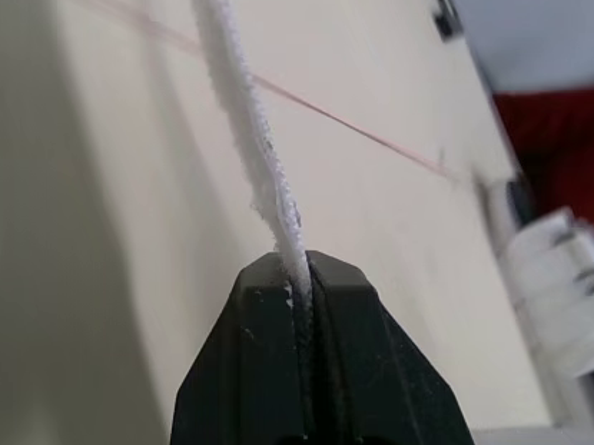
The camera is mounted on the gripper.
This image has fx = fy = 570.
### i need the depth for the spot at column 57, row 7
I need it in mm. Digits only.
126

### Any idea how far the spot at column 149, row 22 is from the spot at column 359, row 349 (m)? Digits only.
0.124

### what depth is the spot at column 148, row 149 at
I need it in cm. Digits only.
13.5

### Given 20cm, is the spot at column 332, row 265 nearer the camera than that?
yep

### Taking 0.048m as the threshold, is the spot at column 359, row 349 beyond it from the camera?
yep

